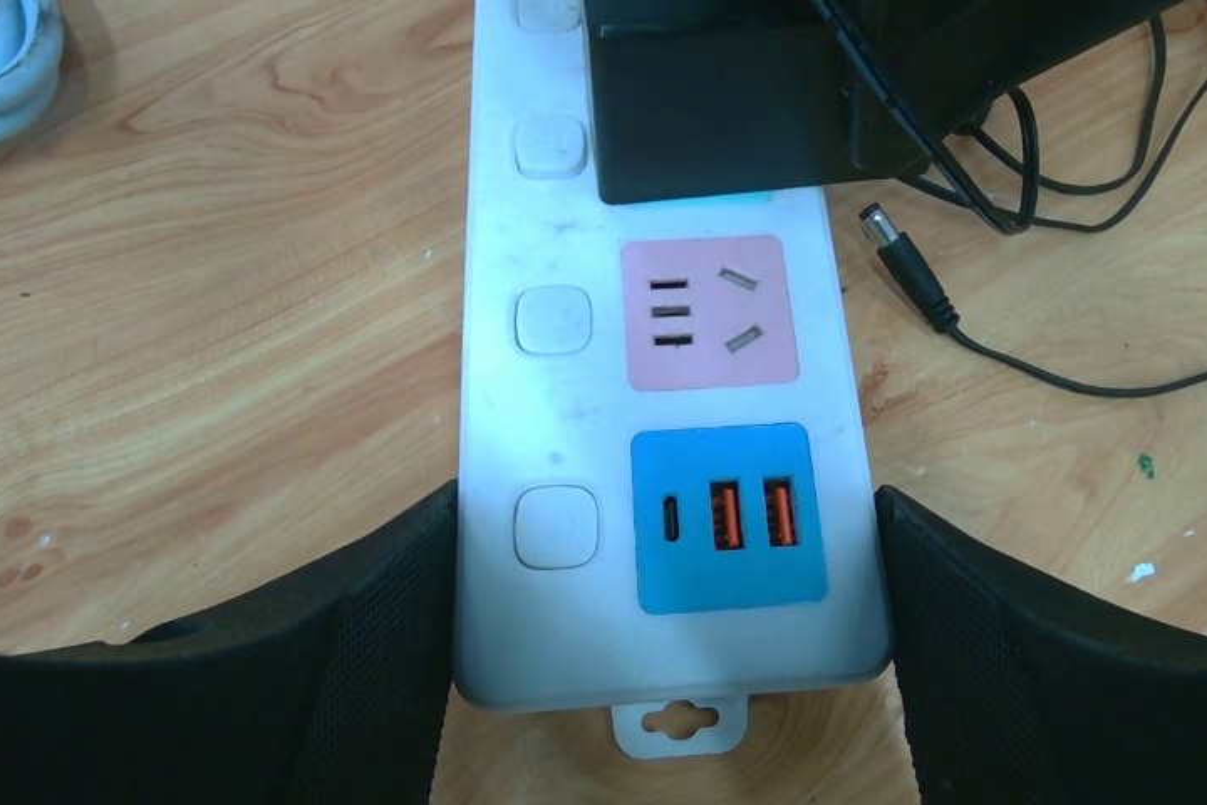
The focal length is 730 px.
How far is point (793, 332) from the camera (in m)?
0.144
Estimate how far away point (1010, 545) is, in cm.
16.2
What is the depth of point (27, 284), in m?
0.179
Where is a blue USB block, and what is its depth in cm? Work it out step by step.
Pixel: (730, 554)
Opposite edges: (635, 524), (818, 513)
Size in pixels = √((818 − 635)² + (524 − 513)²) = 183 px
Real size ≈ 3.3 cm
Depth = focal length × real size / size in pixels = 730 × 3.3 / 183 = 13.2 cm
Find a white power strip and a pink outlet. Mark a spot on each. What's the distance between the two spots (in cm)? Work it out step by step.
White power strip: pixel (671, 560), depth ≈ 12.9 cm
Pink outlet: pixel (711, 339), depth ≈ 14.3 cm
Difference in the image plane ≈ 4.1 cm
Depth difference = 14.3 − 12.9 = 1.4 cm
Distance = √(difference in the image plane² + depth difference²) = √(4.1² + 1.4²) = 4.3 cm
